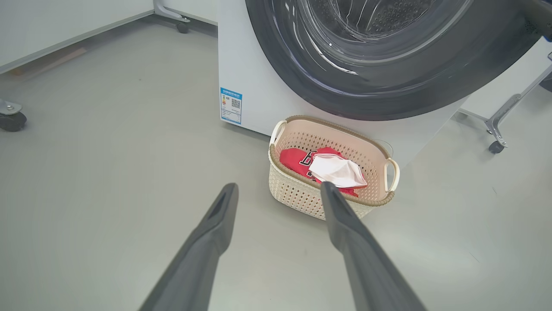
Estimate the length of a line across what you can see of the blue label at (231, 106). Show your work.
Actual size ≈ 9.8 cm
Edges: (231, 90), (231, 123)
Size in pixels = 123 - 90 = 33 px
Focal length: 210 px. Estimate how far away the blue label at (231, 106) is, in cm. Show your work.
Depth = focal length · actual size / size in pixels = 210 · 9.8 / 33 = 62.4 cm
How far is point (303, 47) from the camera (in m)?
0.431
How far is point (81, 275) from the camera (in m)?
0.336
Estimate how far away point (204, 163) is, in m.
0.553
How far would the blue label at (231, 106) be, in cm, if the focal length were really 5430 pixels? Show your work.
Depth = focal length · actual size / size in pixels = 5430 · 9.8 / 33 = 1612.5 cm
